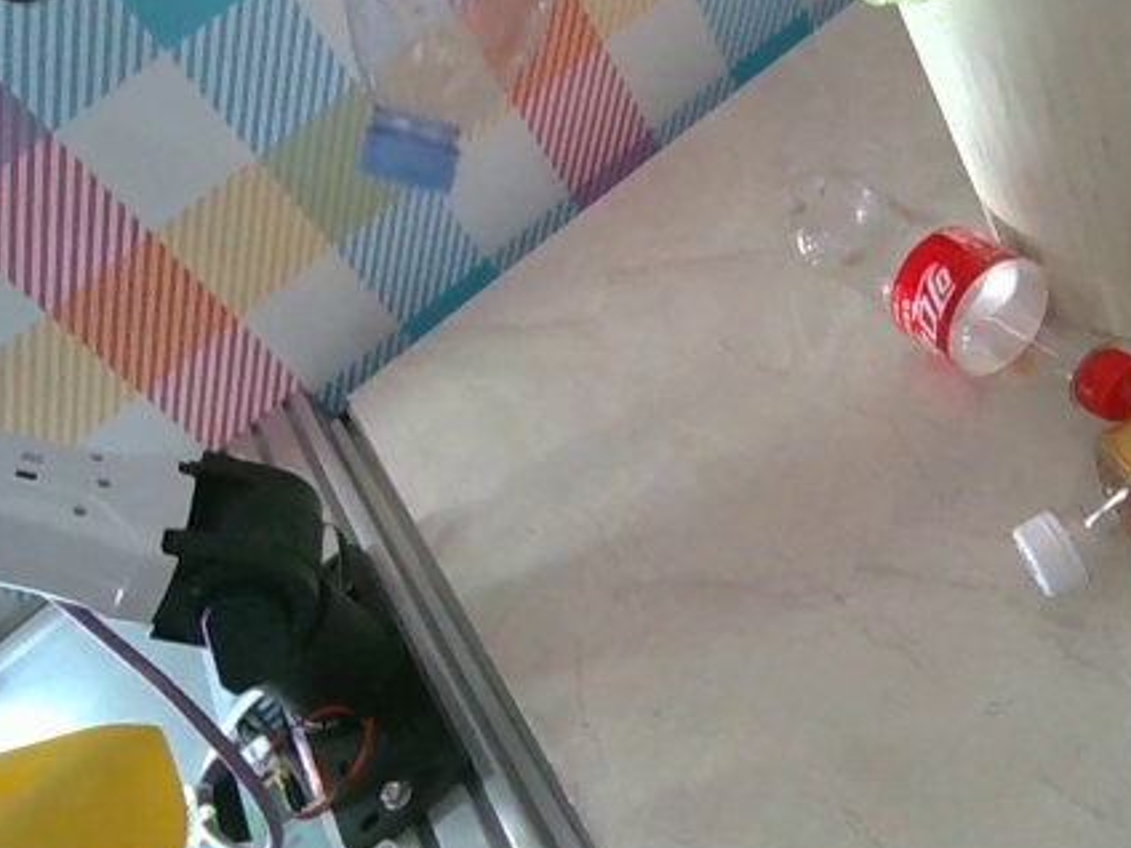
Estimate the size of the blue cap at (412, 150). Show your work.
Actual size ≈ 3.0 cm
Opposite edges: (364, 141), (456, 159)
Size in the image = √((456 − 364)² + (159 − 141)²) = 94 px
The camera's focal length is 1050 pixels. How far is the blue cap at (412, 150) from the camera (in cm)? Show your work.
Depth = focal length × actual size ÷ size in the image = 1050 × 3.0 ÷ 94 = 33.5 cm
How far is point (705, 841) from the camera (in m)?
0.427
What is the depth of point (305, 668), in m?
0.503
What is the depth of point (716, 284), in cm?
67.5
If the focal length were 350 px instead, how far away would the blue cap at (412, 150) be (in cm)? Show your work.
Depth = focal length × actual size ÷ size in the image = 350 × 3.0 ÷ 94 = 11.2 cm
